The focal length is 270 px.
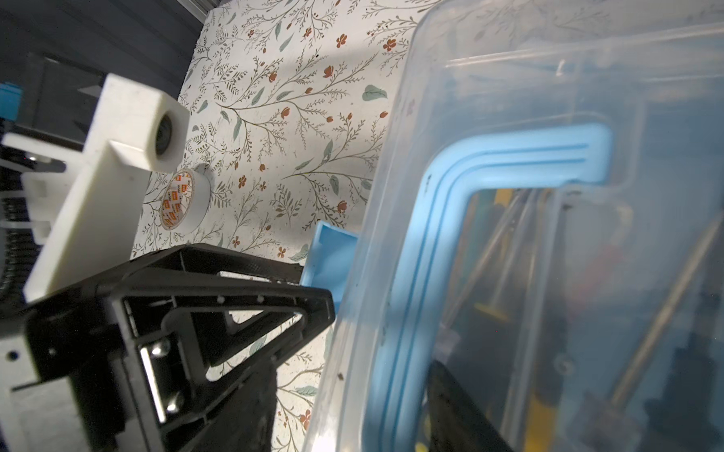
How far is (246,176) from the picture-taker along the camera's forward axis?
0.364 meters

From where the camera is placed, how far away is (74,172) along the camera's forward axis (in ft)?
0.363

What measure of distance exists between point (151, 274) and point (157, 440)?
5.5 centimetres

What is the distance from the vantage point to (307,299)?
125 mm

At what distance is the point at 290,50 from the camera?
0.378 metres

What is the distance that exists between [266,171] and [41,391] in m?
0.294

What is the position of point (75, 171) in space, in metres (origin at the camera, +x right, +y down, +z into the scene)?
(-0.123, -0.022, 0.111)

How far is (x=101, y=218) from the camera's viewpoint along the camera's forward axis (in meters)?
0.108

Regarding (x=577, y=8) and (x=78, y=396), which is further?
(x=577, y=8)

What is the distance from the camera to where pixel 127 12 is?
481 millimetres

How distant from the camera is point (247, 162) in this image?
14.54 inches

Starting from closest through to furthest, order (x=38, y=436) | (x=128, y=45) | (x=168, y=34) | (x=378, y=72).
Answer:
(x=38, y=436), (x=378, y=72), (x=128, y=45), (x=168, y=34)

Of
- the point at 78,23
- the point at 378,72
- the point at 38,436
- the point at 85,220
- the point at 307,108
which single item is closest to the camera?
the point at 38,436

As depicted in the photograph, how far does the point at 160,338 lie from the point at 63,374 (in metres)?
0.025

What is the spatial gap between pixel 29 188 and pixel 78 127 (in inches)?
1.40

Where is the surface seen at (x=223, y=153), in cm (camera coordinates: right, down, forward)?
(-21.2, -10.4, 40.5)

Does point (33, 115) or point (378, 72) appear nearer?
point (33, 115)

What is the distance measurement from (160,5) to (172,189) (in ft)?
1.277

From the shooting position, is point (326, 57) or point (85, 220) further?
point (326, 57)

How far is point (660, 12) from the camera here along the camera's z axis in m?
0.187

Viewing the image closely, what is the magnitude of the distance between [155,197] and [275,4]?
14.67 inches

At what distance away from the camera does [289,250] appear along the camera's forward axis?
0.299 meters

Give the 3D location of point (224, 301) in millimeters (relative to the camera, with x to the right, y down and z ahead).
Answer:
(-57, 29, 109)
